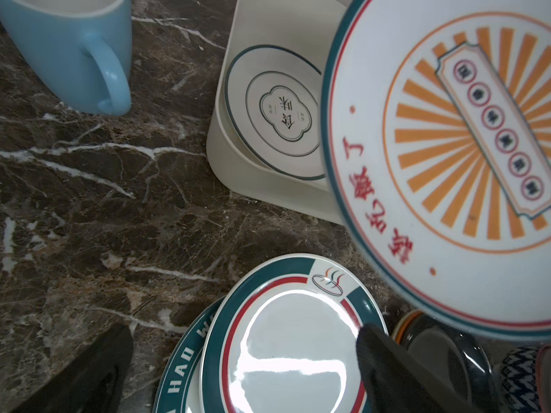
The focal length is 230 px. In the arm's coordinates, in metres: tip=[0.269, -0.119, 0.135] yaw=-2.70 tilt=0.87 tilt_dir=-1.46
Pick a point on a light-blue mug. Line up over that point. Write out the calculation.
Light-blue mug: at (70, 36)
Going straight down, the gripper lands at: (187, 315)
Error right in the image: about -0.098 m
Error up in the image: about 0.155 m
Image right, in the arm's axes = (cos(yaw), sin(yaw)) = (cos(-2.70), sin(-2.70)) = (-0.904, -0.427)
Image up, in the arm's axes = (-sin(yaw), cos(yaw)) = (0.427, -0.904)
Move = error right * image right + error up * image up = -0.098 * (-0.904, -0.427) + 0.155 * (0.427, -0.904) = (0.155, -0.098) m
New position = tip + move = (0.269, -0.119) + (0.155, -0.098) = (0.424, -0.217) m
Length of the move = sqrt(0.155^2 + (-0.098)^2) = 0.183 m
Lined up before the move (within 0.02 m)? 0.183 >= 0.02, so no
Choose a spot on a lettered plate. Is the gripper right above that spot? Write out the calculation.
Lettered plate: at (278, 362)
Going straight down, the gripper lands at: (187, 315)
Error right in the image: about 0.088 m
Error up in the image: about -0.041 m
Image right, in the arm's axes = (cos(yaw), sin(yaw)) = (cos(-2.70), sin(-2.70)) = (-0.904, -0.427)
Image up, in the arm's axes = (-sin(yaw), cos(yaw)) = (0.427, -0.904)
Move = error right * image right + error up * image up = 0.088 * (-0.904, -0.427) + (-0.041) * (0.427, -0.904) = (-0.097, -0.001) m
New position = tip + move = (0.269, -0.119) + (-0.097, -0.001) = (0.172, -0.120) m
Length of the move = sqrt((-0.097)^2 + (-0.001)^2) = 0.097 m
Lined up (within 0.02 m)? 0.097 >= 0.02, so no
